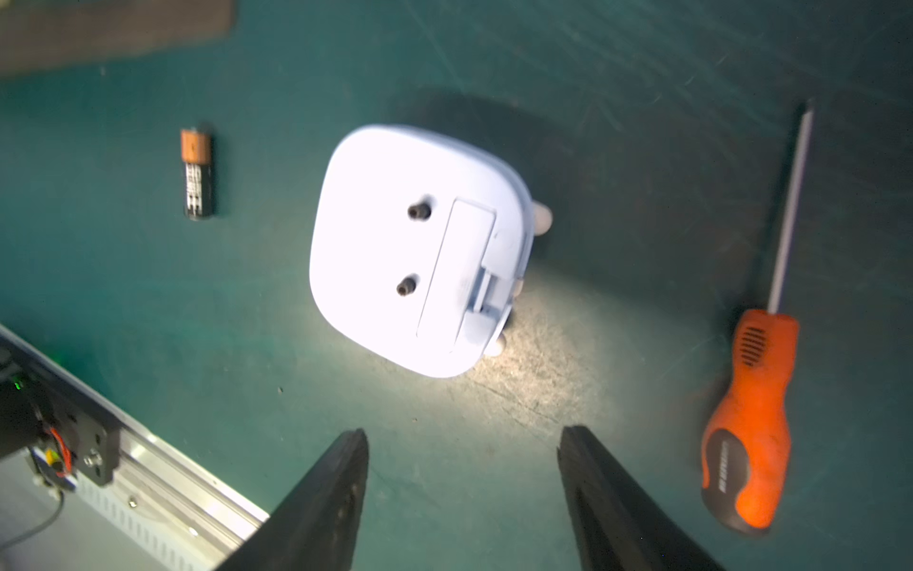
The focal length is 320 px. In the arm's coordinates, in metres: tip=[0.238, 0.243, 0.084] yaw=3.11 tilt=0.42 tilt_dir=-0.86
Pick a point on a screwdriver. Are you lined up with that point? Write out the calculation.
Screwdriver: pixel (755, 409)
Where the gripper would land: (509, 349)
Gap right in the image ≈ 0.097 m
Gap up in the image ≈ -0.004 m
Image right, in the arm's axes = (cos(yaw), sin(yaw)) = (cos(3.11), sin(3.11)) = (-1.000, 0.032)
Image up, in the arm's axes = (-sin(yaw), cos(yaw)) = (-0.032, -1.000)
Move = gap right · image right + gap up · image up = 0.097 · (-1.000, 0.032) + (-0.004) · (-0.032, -1.000) = (-0.097, 0.007) m
Target = tip + move = (0.238, 0.243) + (-0.097, 0.007) = (0.141, 0.250) m
Length of the move = √((-0.097)² + 0.007²) = 0.097 m
Lined up (within 0.02 m)? 0.097 ≥ 0.02, so no
